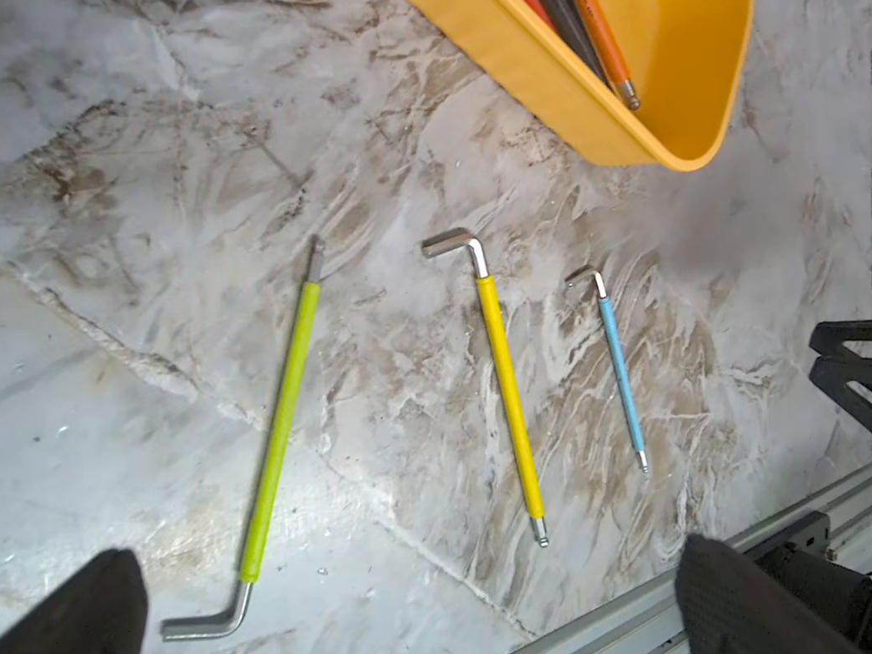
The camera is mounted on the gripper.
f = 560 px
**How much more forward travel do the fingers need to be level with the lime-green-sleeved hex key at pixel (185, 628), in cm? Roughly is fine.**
8 centimeters.

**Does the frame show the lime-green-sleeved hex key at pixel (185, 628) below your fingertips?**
Yes.

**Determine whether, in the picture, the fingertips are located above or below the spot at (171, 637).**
Above.

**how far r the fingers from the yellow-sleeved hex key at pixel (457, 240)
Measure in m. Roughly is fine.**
0.21 meters.

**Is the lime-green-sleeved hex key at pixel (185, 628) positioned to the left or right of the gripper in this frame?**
Left.

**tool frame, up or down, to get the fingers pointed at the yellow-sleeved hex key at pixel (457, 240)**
Down.

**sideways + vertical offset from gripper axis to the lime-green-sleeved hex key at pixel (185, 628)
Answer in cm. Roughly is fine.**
9 centimeters left, then 14 centimeters down.

